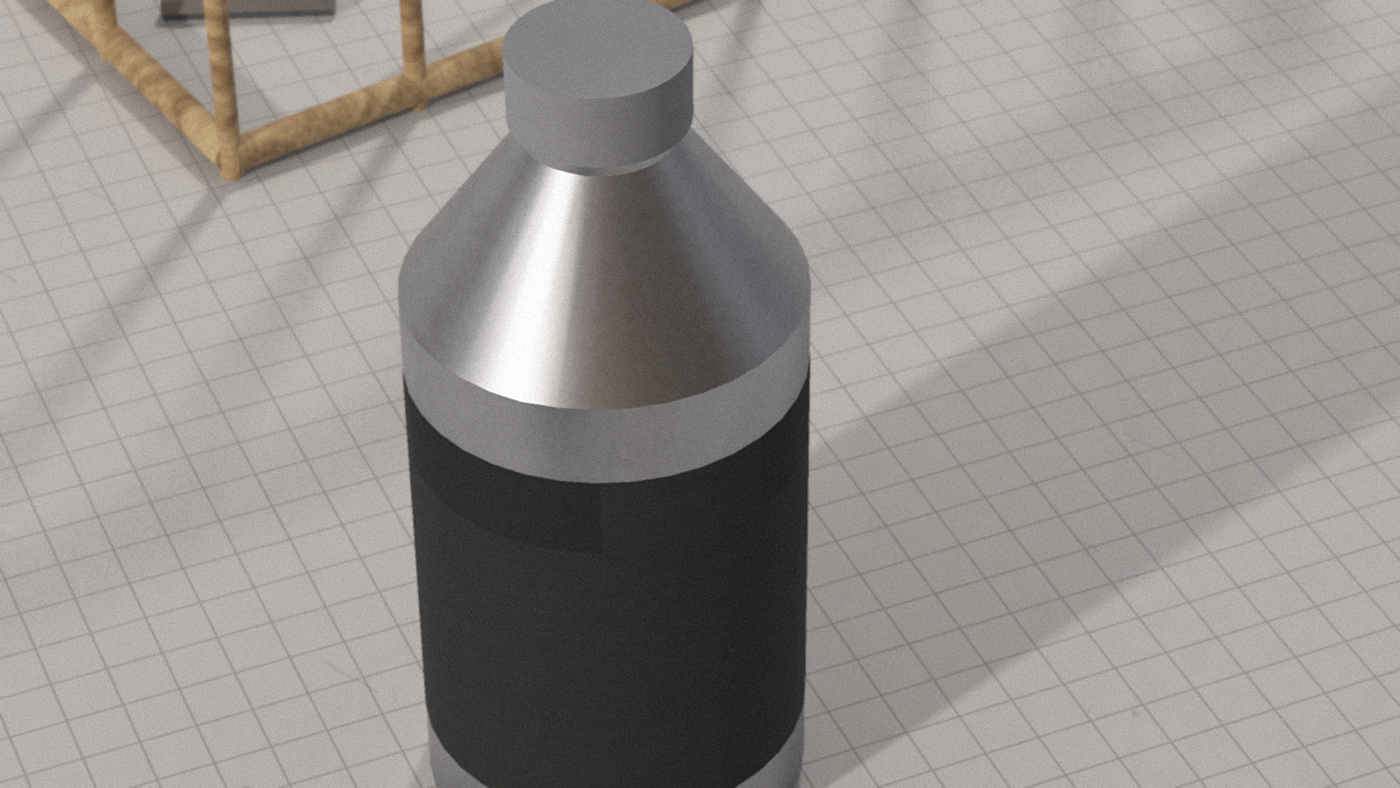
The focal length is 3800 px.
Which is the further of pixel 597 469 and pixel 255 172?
pixel 255 172

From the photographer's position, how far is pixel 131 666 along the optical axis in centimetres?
70.9

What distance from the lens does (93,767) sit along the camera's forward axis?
2.257 feet

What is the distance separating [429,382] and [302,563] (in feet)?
0.413

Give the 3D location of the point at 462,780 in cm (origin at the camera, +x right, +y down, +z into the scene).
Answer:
(-4.2, 6.8, 66.8)

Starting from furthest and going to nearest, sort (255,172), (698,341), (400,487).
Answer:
(255,172), (400,487), (698,341)

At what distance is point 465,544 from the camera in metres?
0.629

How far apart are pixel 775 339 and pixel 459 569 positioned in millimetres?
69

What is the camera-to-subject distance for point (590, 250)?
0.598 m

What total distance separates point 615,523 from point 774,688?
59mm

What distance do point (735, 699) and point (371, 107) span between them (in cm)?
23.8

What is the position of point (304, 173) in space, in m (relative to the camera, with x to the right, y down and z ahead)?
(-0.087, -0.048, 0.833)

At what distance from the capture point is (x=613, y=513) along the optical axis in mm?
613

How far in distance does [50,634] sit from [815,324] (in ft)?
0.572

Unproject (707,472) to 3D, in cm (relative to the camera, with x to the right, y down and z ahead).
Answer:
(0.1, 1.3, 61.3)

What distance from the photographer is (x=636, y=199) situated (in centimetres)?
59.8

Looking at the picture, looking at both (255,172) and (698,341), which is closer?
(698,341)

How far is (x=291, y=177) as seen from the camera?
0.832 metres

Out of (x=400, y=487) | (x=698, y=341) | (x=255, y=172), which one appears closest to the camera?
(x=698, y=341)

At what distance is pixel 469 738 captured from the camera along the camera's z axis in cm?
65.8

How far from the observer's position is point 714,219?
60.6cm

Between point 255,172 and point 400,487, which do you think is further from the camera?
point 255,172

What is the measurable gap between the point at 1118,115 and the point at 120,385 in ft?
0.762
